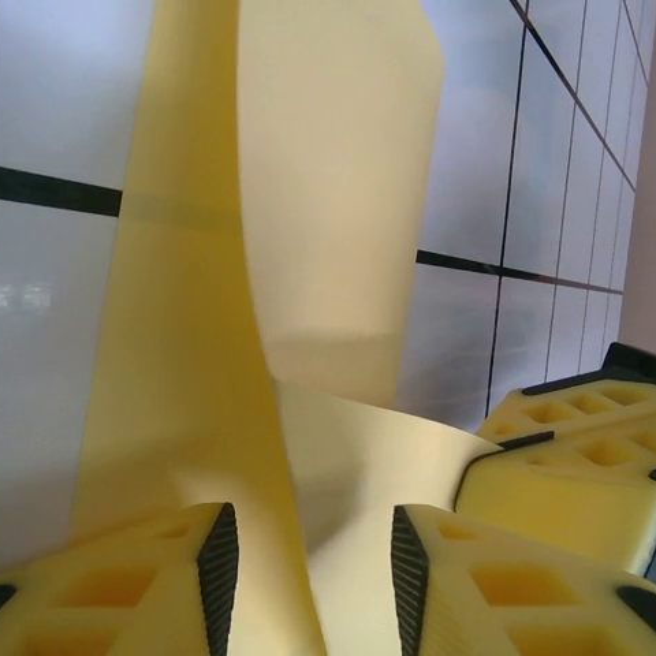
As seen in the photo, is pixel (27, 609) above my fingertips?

no

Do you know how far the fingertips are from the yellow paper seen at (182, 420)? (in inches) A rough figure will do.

roughly 1 inch

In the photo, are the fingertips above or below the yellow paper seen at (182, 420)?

below

